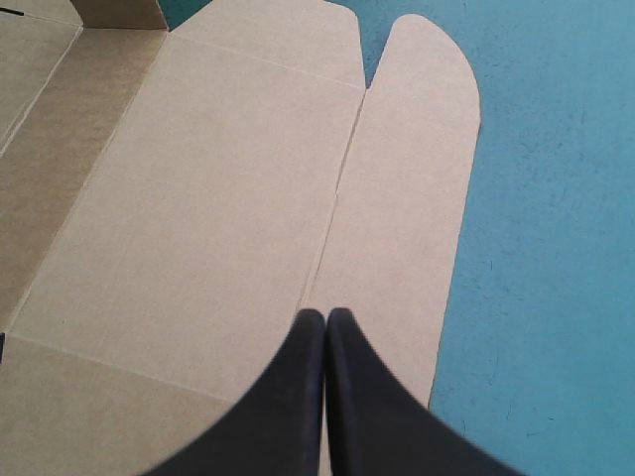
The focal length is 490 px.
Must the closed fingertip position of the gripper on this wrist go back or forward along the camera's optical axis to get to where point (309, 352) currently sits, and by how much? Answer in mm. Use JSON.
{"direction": "back", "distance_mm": 27}

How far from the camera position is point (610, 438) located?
0.320 m

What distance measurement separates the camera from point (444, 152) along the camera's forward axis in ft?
1.345

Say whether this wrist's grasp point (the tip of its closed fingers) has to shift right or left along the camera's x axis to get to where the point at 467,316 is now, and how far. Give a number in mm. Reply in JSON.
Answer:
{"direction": "right", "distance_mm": 107}

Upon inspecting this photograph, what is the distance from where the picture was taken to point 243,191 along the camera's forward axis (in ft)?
1.266

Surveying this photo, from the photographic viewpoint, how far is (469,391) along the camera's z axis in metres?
0.332

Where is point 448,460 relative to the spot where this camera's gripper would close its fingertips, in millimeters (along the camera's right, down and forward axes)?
(15, -1, -60)

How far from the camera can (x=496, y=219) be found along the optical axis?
1.260 feet

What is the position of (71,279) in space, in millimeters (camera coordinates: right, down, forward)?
(-176, 46, 355)

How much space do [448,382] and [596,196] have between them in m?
0.194

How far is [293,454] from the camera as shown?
6.3 centimetres

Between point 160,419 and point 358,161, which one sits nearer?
point 160,419

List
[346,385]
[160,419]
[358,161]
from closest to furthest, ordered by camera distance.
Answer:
[346,385]
[160,419]
[358,161]

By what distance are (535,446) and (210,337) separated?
8.81 inches

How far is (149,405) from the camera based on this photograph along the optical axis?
12.60 inches

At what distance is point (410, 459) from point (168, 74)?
0.427 meters

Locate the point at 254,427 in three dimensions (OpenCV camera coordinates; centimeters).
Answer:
(-0.9, 3.1, 7.1)

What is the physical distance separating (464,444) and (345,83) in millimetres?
400

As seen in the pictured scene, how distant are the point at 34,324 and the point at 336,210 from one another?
22.8 centimetres

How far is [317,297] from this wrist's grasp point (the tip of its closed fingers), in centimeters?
23.2

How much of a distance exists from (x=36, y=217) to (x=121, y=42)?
17.8 centimetres

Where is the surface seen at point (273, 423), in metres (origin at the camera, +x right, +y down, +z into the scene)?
(-0.006, 0.031, 0.072)

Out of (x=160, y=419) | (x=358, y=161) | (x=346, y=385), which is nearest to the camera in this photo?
(x=346, y=385)

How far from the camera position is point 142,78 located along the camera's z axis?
43.1cm

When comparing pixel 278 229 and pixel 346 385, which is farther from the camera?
pixel 278 229

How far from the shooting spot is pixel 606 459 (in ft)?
1.033
